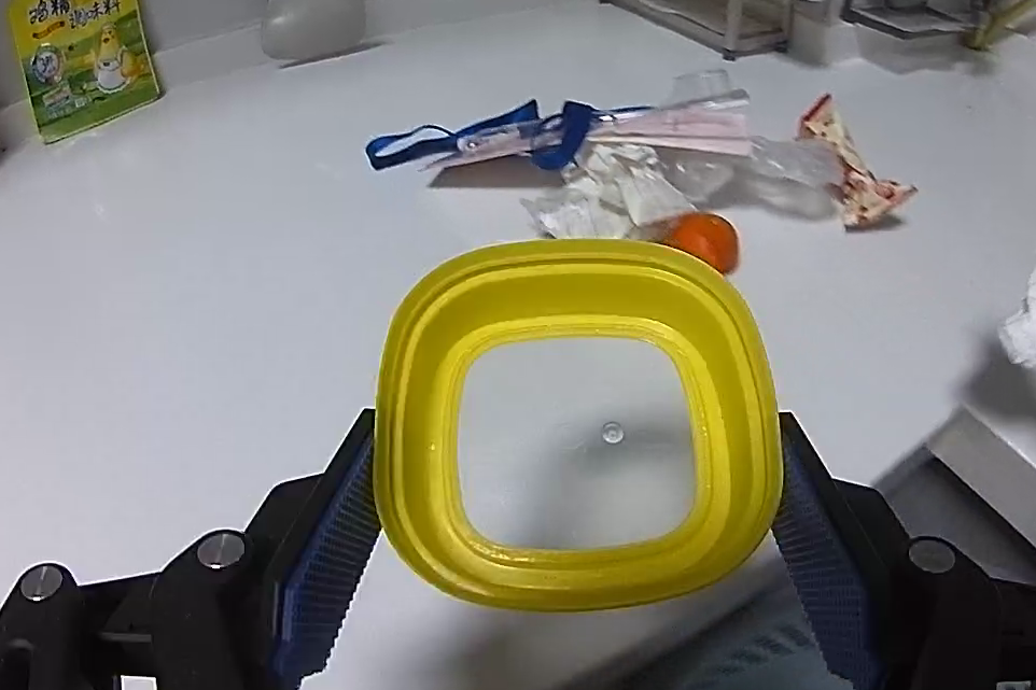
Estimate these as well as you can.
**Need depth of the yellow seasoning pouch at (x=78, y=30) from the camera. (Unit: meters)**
~0.433m

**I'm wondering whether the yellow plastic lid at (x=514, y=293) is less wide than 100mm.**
yes

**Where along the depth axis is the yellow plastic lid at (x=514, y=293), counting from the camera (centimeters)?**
~13.3cm

